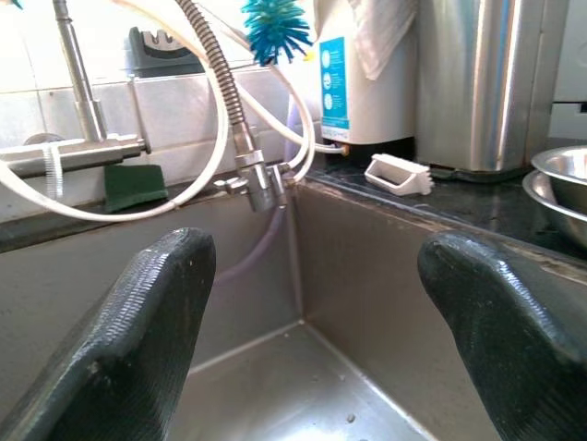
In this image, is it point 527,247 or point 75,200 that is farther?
point 75,200

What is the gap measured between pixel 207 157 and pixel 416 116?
0.249m

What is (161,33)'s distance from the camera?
0.430 m

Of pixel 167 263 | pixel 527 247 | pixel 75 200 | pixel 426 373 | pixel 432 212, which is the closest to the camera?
pixel 167 263

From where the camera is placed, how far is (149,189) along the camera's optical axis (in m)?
0.402

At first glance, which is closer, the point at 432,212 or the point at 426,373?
the point at 432,212

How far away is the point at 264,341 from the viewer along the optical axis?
49.9 centimetres

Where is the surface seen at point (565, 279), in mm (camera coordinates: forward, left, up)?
(208, -155, -34)

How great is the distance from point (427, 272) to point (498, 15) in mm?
308

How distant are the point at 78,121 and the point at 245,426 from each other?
358 mm

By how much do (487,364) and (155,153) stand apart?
16.26 inches

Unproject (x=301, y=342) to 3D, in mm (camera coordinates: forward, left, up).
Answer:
(491, -11, -162)

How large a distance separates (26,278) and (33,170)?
0.100 metres

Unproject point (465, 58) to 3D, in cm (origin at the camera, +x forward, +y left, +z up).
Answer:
(32.5, -15.3, 14.4)

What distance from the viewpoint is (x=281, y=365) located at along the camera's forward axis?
0.460 m

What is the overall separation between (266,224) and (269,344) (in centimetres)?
16.6

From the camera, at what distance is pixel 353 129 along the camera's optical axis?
420 mm

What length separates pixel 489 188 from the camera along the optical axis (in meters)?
0.325

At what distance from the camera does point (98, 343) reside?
57mm

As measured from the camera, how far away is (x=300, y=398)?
41.6 cm

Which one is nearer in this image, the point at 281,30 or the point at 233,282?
the point at 281,30

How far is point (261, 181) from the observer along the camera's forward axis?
0.309 m

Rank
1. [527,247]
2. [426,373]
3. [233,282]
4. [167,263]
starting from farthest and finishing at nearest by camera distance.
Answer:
[233,282] > [426,373] > [527,247] > [167,263]
